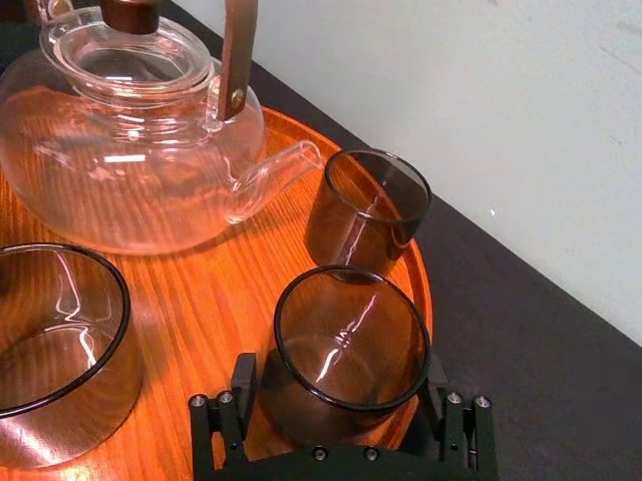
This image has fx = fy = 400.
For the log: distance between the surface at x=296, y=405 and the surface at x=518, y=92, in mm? roughly 265 mm
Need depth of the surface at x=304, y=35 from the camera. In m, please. Around 0.396 m.
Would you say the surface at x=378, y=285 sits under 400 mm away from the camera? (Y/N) Y.
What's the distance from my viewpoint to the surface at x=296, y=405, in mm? About 159 mm from the camera.
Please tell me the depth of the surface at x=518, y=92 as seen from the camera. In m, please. Approximately 0.285 m.
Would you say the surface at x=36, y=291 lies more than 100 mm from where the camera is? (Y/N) Y.
